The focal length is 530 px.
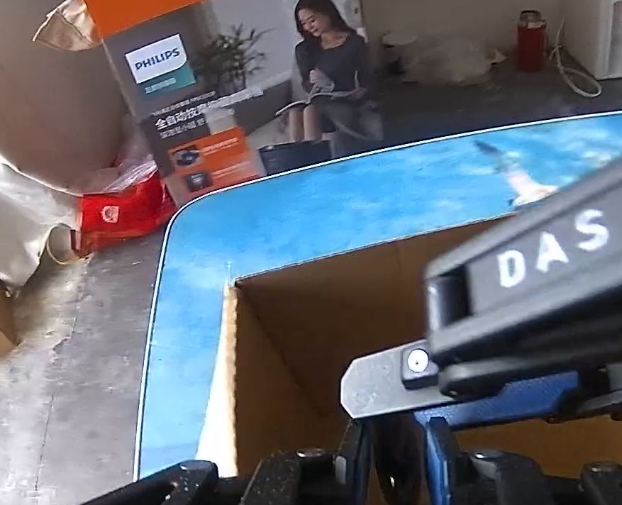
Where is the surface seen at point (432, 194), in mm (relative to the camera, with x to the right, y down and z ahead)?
(95, -46, 409)

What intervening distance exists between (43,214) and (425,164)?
1058 mm

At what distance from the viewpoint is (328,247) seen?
39.3 cm

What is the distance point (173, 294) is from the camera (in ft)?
1.303

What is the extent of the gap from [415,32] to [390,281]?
4.897 feet

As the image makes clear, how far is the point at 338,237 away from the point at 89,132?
1.123 meters

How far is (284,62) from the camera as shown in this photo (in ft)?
3.002

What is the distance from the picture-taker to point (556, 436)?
241mm

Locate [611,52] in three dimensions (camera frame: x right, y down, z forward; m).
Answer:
(0.850, -0.615, 1.296)

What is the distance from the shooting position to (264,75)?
0.928 m

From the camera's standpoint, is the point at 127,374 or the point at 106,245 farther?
the point at 106,245

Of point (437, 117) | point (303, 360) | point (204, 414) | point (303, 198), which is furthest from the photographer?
point (437, 117)

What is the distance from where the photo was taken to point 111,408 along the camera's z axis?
942mm

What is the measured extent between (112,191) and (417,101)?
2.774ft

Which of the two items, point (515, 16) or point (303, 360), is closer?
point (303, 360)

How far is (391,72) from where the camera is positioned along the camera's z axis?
1554 millimetres

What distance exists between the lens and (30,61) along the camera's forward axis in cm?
108.7

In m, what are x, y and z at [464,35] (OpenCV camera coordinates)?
(0.453, -0.689, 1.511)

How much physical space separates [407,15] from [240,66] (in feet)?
2.652

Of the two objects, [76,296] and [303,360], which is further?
[76,296]

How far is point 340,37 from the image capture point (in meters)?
0.897

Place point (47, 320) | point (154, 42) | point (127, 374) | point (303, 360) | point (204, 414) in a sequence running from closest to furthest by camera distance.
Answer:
point (303, 360)
point (204, 414)
point (154, 42)
point (127, 374)
point (47, 320)

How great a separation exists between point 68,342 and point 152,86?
0.583m
